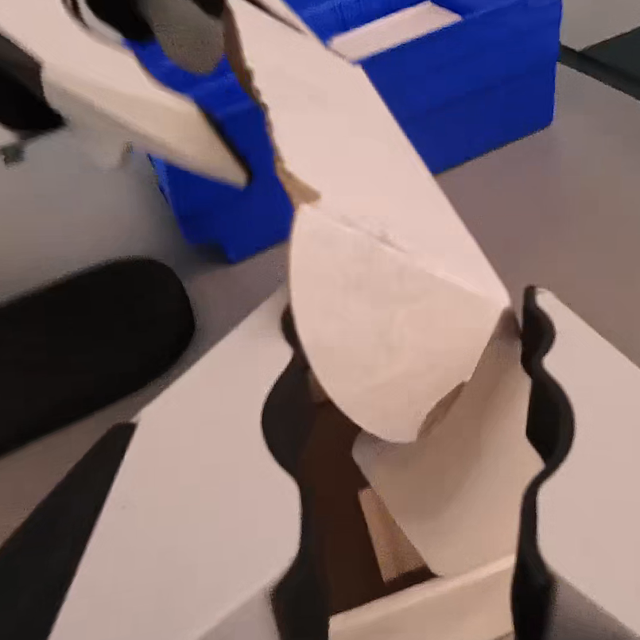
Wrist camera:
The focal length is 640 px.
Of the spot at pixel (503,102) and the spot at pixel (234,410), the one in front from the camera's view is the spot at pixel (234,410).
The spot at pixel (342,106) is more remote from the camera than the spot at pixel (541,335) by 6 cm.
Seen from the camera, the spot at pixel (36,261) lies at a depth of 54 cm.
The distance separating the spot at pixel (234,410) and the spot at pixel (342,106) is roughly 10 cm.
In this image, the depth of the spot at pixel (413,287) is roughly 12 cm.
